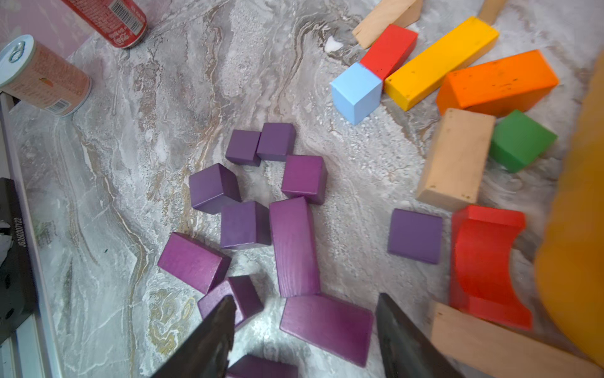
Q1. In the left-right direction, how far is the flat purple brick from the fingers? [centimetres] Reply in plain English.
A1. The off-center distance of the flat purple brick from the gripper centerline is 1.5 centimeters right.

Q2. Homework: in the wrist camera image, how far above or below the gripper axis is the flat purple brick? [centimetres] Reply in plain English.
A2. To line the gripper up with the flat purple brick in its own frame, it must move 5.4 centimeters down.

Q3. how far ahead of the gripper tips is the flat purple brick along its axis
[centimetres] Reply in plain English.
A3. Counting only the direction the gripper points, the flat purple brick is ahead of the jaw tips by 2.5 centimeters.

